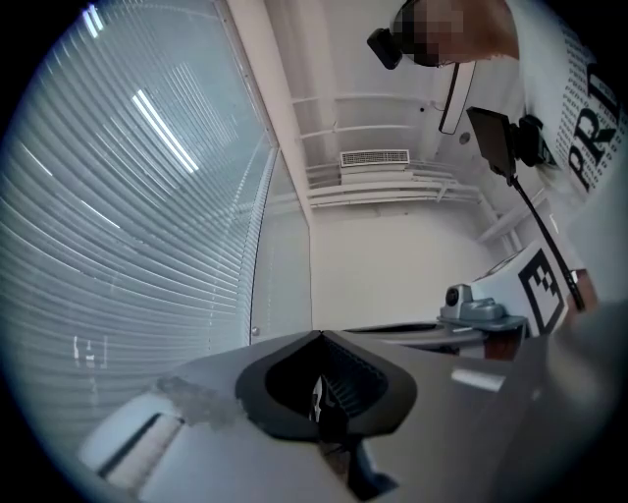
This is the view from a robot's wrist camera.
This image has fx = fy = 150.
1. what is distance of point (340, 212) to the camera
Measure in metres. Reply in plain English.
Seen from the camera, point (340, 212) lies at a depth of 2.30 meters.
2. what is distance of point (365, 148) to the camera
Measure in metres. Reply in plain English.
Seen from the camera, point (365, 148) lies at a depth of 1.91 meters.
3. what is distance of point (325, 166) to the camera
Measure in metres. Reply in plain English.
Seen from the camera, point (325, 166) lies at a depth of 1.98 meters.
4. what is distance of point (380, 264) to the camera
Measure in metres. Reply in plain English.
Seen from the camera, point (380, 264) lies at a depth of 1.94 meters.
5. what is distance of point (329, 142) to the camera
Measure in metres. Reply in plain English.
Seen from the camera, point (329, 142) lies at a depth of 1.82 meters.
